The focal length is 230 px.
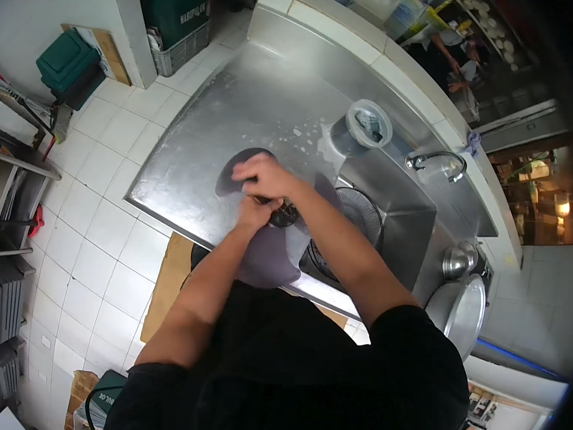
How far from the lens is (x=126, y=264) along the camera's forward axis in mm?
1066

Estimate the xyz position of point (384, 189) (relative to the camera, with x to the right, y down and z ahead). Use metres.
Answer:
(0.479, -0.127, 1.043)

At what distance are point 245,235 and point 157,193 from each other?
0.25 m

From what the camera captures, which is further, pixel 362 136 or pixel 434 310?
pixel 434 310

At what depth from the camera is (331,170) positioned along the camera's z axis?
26.48 inches

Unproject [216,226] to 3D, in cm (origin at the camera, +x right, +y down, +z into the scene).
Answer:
(-17.2, 2.7, 54.9)

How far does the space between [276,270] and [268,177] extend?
0.23m

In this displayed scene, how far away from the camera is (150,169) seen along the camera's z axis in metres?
0.50

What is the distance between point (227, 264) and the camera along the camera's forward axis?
0.39 meters

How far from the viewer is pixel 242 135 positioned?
1.928 feet

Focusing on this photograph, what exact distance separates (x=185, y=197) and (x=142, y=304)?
98.7cm

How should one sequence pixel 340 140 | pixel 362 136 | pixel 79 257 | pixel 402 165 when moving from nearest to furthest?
pixel 362 136
pixel 340 140
pixel 402 165
pixel 79 257

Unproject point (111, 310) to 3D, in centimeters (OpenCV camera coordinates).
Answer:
(-104.2, 57.5, 99.2)

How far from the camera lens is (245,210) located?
1.656 feet

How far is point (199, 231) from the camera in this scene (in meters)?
0.54

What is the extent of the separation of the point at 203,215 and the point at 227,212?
6.3cm

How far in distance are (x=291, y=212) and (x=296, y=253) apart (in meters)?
0.11

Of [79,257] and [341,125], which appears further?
[79,257]

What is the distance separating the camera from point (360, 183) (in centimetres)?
109.8

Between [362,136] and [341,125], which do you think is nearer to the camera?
[362,136]

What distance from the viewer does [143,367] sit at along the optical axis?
0.19 meters

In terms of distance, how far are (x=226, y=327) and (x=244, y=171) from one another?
194.7 cm

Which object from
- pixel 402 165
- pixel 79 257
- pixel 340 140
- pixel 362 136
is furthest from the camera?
pixel 79 257
